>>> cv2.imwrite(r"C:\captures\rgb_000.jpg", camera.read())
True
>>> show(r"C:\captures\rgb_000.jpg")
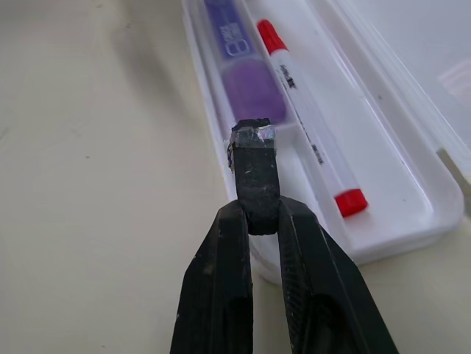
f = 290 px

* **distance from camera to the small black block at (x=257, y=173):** 98 mm.
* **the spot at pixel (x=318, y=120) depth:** 145 mm.
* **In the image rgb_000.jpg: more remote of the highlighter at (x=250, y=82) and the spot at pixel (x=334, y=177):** The highlighter at (x=250, y=82).
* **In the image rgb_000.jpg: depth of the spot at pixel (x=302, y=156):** 137 mm.
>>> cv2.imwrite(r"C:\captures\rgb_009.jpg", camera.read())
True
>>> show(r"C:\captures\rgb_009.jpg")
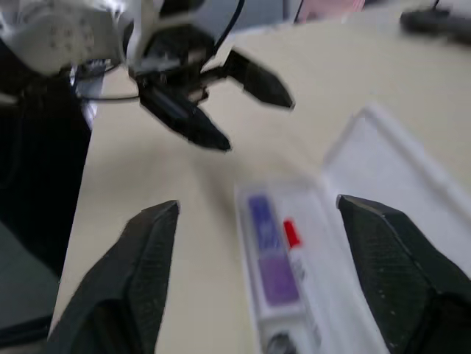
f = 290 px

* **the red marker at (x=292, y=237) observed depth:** 262 mm.
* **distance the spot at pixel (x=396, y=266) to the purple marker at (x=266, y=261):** 185 mm.
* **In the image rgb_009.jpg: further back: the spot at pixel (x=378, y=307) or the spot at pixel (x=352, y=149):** The spot at pixel (x=352, y=149).
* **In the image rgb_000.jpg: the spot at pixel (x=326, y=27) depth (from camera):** 176 mm.
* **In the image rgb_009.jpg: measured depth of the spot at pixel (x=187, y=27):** 228 mm.
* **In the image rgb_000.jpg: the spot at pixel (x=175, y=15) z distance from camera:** 206 mm.
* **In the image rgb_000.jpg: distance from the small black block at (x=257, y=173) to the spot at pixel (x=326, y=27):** 129 mm.
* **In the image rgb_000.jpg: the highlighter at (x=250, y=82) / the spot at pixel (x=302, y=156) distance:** 50 mm.
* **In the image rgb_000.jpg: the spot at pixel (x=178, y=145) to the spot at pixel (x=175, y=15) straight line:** 113 mm.
